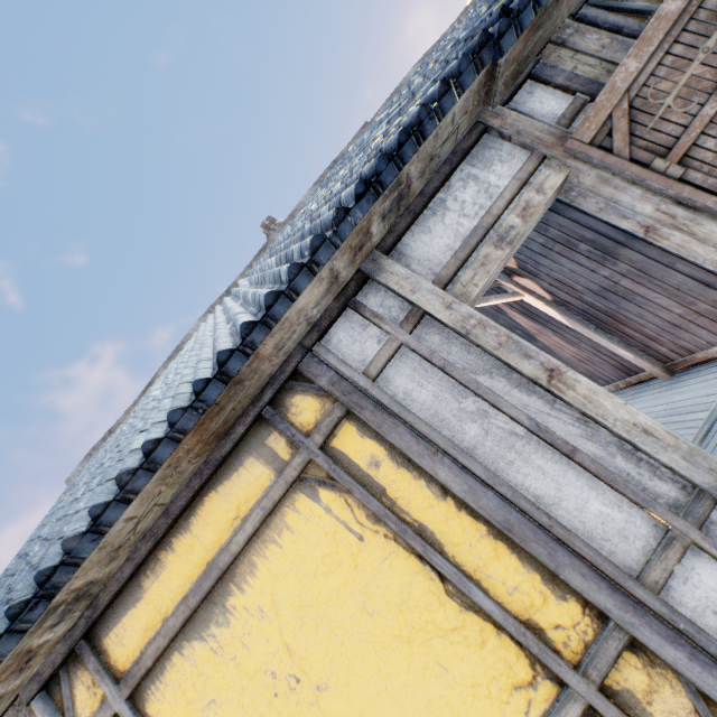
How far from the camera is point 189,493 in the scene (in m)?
2.27

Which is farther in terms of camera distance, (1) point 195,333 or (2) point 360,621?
(1) point 195,333

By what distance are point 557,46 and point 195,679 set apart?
482 cm

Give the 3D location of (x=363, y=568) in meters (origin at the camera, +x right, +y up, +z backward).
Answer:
(0.03, -1.19, -2.03)

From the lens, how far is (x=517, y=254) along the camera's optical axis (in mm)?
4699

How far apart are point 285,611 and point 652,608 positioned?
6.16ft

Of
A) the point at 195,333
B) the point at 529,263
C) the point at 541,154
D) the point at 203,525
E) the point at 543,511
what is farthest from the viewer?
the point at 195,333

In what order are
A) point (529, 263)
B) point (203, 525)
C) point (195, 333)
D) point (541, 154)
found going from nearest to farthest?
point (203, 525), point (541, 154), point (529, 263), point (195, 333)

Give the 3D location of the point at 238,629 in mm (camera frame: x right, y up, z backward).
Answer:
(-695, -1561, -2068)

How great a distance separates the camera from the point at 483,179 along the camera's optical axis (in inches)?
98.2

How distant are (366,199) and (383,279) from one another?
1.85 feet

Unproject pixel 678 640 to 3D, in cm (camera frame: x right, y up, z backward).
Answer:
(150, -132, -168)

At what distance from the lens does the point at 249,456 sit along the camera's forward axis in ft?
7.57

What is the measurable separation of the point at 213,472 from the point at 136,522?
0.47 metres

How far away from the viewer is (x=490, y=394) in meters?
2.10

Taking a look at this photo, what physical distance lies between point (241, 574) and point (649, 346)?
517 centimetres

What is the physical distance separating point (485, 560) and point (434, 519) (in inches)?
12.9

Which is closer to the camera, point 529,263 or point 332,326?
point 332,326

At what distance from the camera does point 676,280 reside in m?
3.44

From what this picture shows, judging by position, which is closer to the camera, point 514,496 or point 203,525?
point 514,496

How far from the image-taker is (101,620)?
2223mm

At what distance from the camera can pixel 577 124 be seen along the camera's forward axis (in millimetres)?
2467

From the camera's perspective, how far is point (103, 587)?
2.22 metres
